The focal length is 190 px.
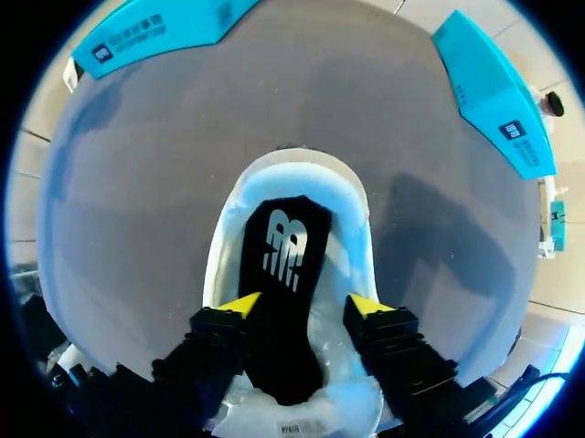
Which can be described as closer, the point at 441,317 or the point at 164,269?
the point at 164,269

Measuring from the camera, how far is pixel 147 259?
0.156m

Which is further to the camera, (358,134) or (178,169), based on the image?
(358,134)

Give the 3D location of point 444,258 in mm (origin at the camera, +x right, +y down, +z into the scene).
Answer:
(182, 45, 201)

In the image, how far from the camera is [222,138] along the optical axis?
6.57 inches

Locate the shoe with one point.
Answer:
[356, 214]

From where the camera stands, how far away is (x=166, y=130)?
0.157 meters

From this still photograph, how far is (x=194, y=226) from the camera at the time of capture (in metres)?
0.164

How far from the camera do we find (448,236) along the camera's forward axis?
202 mm

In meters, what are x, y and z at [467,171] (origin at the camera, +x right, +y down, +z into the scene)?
(0.250, -0.082, 0.210)

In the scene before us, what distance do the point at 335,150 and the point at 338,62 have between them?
139mm

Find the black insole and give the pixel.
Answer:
(284, 251)

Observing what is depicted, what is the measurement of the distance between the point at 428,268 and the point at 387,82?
0.252 metres

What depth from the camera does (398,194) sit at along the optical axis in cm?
19.1

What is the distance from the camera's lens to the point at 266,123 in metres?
0.173

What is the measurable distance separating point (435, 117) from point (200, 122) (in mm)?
310

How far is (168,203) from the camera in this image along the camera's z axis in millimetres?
160

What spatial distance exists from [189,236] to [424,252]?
0.844 ft
